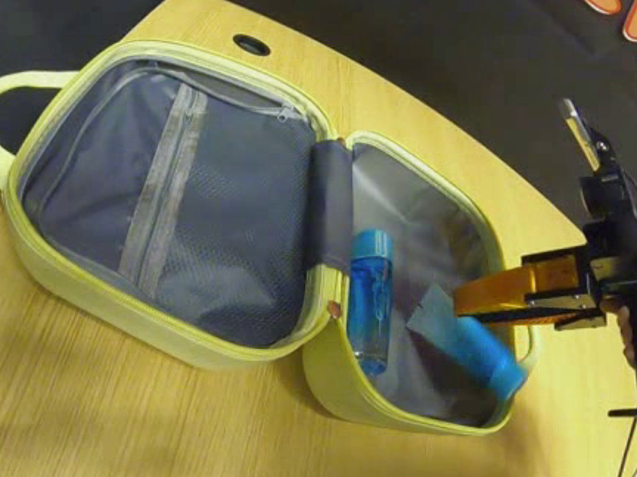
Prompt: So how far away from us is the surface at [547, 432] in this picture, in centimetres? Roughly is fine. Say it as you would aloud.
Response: Fifty-six centimetres

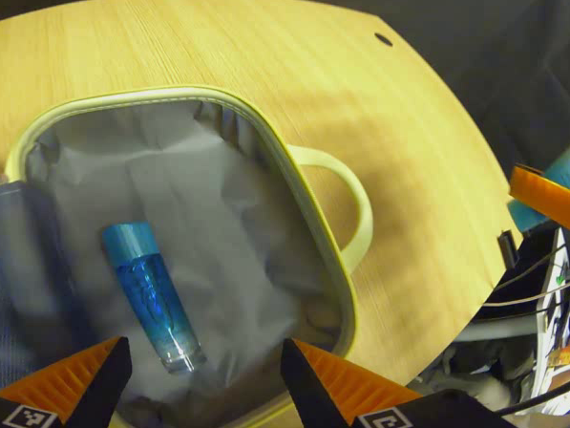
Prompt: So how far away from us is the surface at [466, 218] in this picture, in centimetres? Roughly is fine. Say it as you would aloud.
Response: Forty-two centimetres

